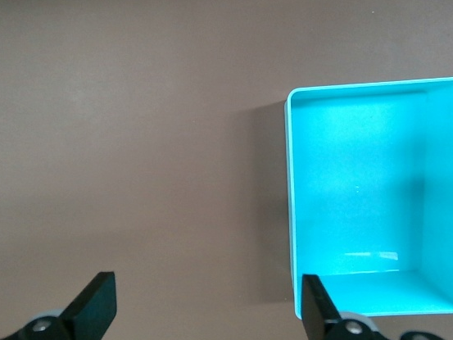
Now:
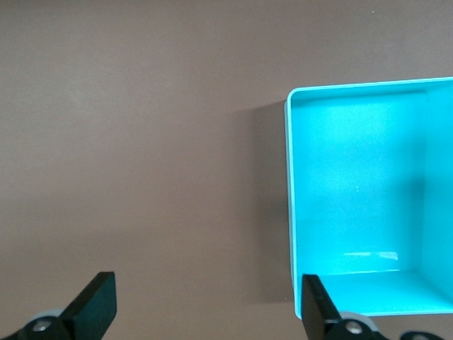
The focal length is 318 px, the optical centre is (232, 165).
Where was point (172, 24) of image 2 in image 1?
[172, 24]
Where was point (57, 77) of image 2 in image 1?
[57, 77]
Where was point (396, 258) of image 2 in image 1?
[396, 258]
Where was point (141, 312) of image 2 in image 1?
[141, 312]
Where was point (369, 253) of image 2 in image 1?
[370, 253]
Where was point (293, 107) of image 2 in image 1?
[293, 107]
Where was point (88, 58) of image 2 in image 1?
[89, 58]
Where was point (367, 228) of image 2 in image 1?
[367, 229]
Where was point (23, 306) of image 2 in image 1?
[23, 306]
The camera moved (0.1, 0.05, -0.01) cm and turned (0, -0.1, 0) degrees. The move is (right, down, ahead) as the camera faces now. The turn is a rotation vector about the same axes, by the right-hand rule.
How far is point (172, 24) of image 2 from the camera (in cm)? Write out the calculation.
Match in image 1: (172, 24)
Lens distortion: small
Without the rotation = (172, 24) rotated by (0, 0.1, 0) degrees = (173, 24)
Disparity in x = 173 − 172 = 1 px, too small to triangulate
Estimated depth ≈ 47.8 cm
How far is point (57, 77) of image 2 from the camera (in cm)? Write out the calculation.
Match in image 1: (57, 77)
Lens distortion: small
Without the rotation = (57, 77) rotated by (0, 0.1, 0) degrees = (58, 77)
Disparity in x = 58 − 57 = 1 px, too small to triangulate
Estimated depth ≈ 49.6 cm
